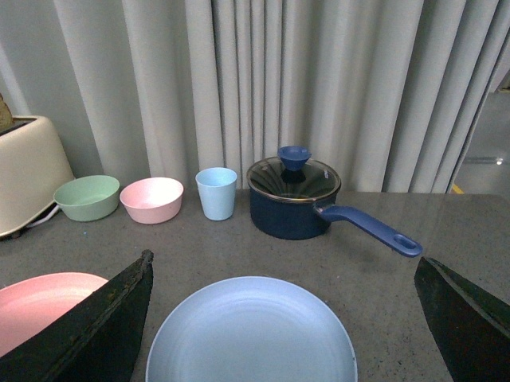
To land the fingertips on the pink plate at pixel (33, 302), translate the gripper 30.1 centimetres to the left, 26.0 centimetres down and 20.9 centimetres forward.
